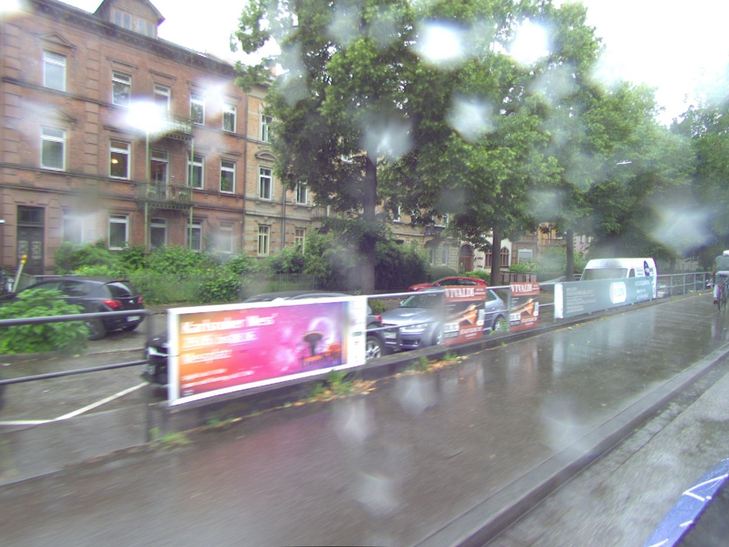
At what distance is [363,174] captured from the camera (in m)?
17.7

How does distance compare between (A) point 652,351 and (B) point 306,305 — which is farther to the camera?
(A) point 652,351

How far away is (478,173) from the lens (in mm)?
13021

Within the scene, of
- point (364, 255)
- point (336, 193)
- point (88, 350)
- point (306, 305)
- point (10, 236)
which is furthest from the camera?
point (10, 236)

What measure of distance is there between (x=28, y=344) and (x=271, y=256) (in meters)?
16.0

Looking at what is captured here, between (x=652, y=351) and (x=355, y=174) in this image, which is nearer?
(x=652, y=351)

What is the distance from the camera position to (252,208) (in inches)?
1126

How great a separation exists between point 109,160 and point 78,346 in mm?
16374

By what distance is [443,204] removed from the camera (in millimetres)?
15053

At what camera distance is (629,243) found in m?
42.7

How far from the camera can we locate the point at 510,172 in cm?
1490

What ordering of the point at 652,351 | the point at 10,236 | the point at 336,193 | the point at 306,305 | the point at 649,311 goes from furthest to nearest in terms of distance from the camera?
1. the point at 10,236
2. the point at 336,193
3. the point at 649,311
4. the point at 652,351
5. the point at 306,305

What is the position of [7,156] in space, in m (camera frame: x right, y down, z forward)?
(-15.95, -5.04, 19.17)

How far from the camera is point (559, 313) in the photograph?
9.53m

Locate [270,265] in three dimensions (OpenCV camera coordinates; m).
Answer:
(-5.28, -0.45, 25.12)

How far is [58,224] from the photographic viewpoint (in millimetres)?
20746

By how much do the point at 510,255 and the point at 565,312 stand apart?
46.8 m

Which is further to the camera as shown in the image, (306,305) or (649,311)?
(649,311)

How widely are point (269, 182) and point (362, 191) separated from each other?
44.4ft

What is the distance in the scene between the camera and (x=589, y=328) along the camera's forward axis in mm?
9216

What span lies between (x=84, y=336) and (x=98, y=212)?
1498 cm

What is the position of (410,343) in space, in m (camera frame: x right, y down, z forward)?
(0.96, 1.41, 9.62)

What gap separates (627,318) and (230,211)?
2249 centimetres
